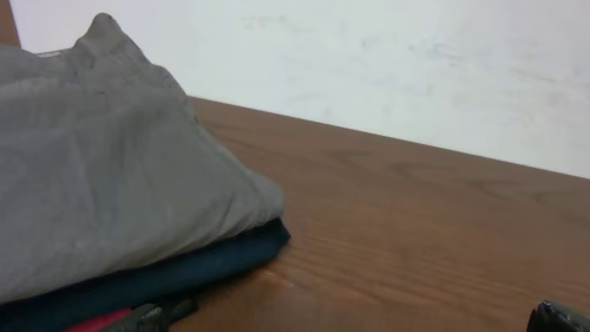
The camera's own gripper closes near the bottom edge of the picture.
> If the hand keeps moving straight where it points, how far until the fingertips are level with the navy garment at x=20, y=323 (inches)?
2.1
> how far sideways is the navy garment at x=20, y=323 from the tool tip
(Unit: inches)
left by 5.7
